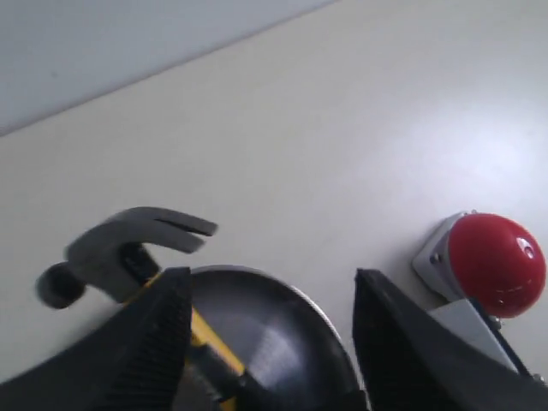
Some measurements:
Let me know the depth of point (205,290). Report lengths in centimetres. Answer in a sentence.
=> The distance between the lens and point (205,290) is 30.9 cm.
For the log: distance between point (48,264) and point (122,50), in centimetres? Answer in a sentence.
=> The estimated distance from point (122,50) to point (48,264) is 15.9 cm.
Let me know the depth of point (515,276). Report lengths in centimetres. Answer in a sentence.
=> The camera's distance to point (515,276) comes out to 35.2 cm.
Which sits closer to the camera, point (122,50) or point (445,349), in this frame? Answer in a sentence.
=> Comparing point (122,50) and point (445,349), the smaller distance from the camera belongs to point (445,349).
Guess how far point (515,108) is from the lens. Report lengths in centimetres. Answer in a sentence.
=> The scene depth at point (515,108) is 54.2 cm.
Please compute the straight-line distance between point (205,290) and point (445,349). Report lengths in centimetres. Answer in a sentence.
=> Point (205,290) and point (445,349) are 25.0 cm apart.
